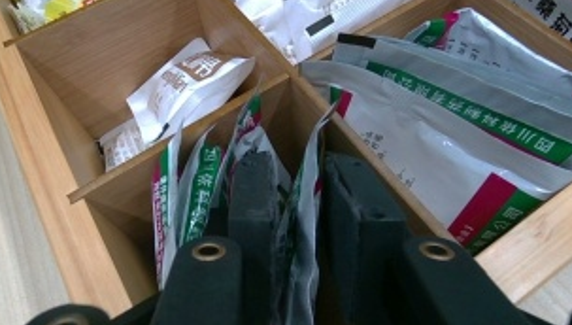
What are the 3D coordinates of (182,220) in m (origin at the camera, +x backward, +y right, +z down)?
(-0.082, -0.021, 0.012)

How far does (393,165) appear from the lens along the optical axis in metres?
0.129

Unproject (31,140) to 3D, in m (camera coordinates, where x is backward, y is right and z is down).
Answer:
(-0.113, -0.073, -0.006)

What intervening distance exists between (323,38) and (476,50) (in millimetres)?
47

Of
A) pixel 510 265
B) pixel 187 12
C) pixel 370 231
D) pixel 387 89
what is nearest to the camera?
pixel 370 231

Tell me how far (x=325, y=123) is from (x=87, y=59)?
4.07 inches

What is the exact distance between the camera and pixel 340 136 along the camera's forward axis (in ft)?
0.323

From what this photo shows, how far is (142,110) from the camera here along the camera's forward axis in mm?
174

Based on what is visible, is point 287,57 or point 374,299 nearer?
point 374,299

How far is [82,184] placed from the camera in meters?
0.111

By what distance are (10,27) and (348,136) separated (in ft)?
0.426

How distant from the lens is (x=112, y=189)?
0.358 feet

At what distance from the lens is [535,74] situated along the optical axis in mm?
121

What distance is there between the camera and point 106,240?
0.101 metres

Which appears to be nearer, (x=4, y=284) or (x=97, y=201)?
(x=97, y=201)

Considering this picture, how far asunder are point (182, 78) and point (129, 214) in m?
0.055

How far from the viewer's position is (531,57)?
12.0 centimetres

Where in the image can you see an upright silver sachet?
[297,280]
